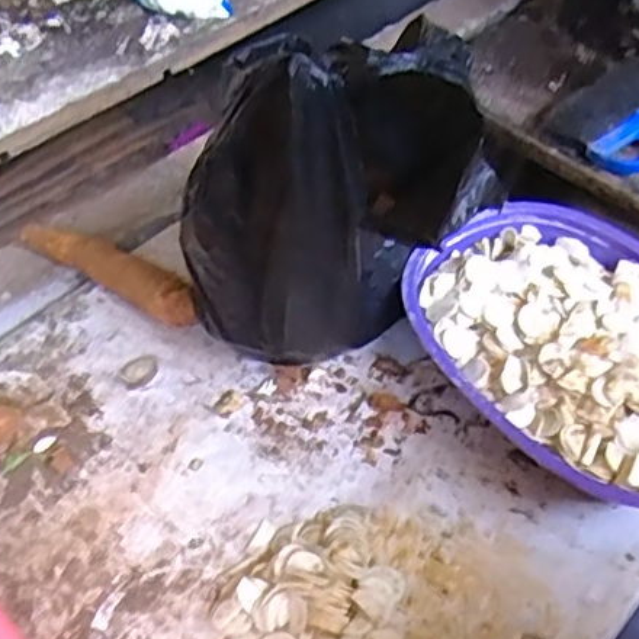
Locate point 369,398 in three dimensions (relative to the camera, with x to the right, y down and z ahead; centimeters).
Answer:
(4.2, 6.7, 68.0)

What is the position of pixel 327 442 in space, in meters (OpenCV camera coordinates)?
(0.007, 0.100, 0.654)

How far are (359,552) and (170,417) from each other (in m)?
0.208

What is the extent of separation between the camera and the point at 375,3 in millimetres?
1256

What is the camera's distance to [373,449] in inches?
25.40

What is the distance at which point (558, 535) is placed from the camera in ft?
1.911

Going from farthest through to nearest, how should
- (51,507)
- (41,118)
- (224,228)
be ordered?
(41,118) → (51,507) → (224,228)

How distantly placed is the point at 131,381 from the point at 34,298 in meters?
0.151

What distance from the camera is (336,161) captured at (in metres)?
0.490

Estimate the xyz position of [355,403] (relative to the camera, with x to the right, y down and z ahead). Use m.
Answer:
(0.030, 0.070, 0.675)

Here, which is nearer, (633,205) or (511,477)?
(511,477)

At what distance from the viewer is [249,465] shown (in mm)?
645

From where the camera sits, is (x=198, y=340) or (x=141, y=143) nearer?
(x=198, y=340)

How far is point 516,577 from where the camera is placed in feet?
1.873

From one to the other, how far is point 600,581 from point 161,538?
324mm

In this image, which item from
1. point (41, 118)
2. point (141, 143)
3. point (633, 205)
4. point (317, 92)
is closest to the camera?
point (317, 92)

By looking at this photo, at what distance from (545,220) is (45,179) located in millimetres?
1338

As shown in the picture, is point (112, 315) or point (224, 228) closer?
point (224, 228)

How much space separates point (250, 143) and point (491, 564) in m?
0.339

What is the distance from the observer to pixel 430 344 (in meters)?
0.630

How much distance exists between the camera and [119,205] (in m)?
0.844

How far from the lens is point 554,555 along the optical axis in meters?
0.573

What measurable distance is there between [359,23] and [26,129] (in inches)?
23.62
